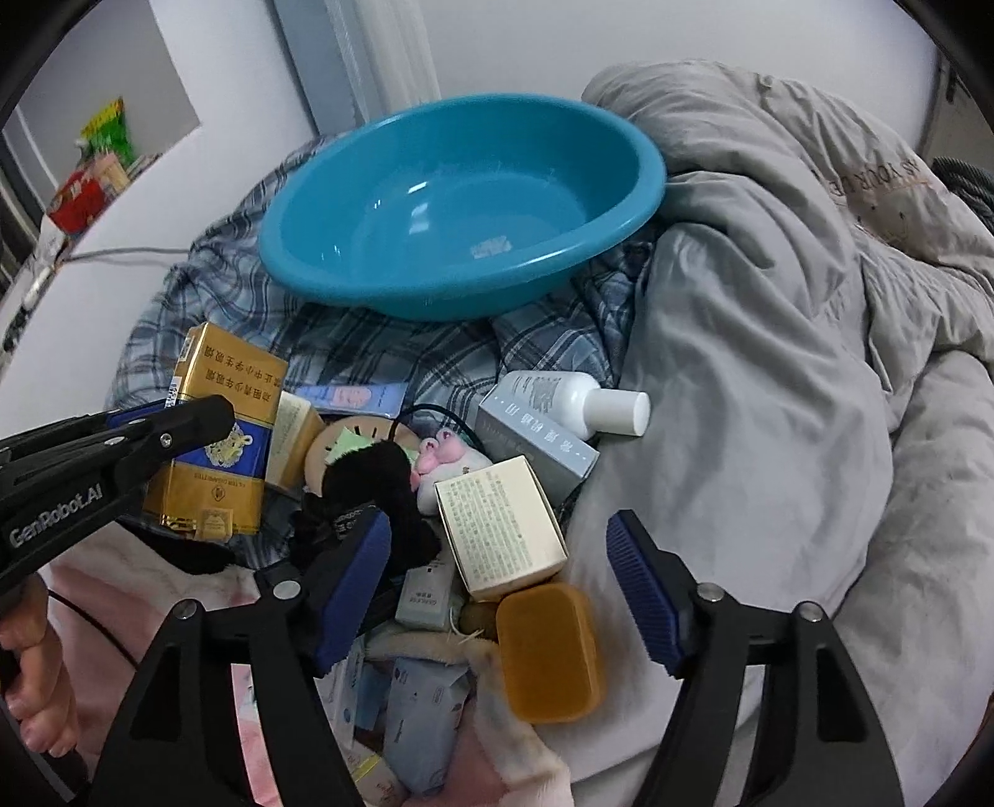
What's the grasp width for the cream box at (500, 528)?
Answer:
44 mm
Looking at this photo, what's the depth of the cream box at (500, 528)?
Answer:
149 mm
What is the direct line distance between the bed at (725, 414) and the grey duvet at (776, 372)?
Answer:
40 mm
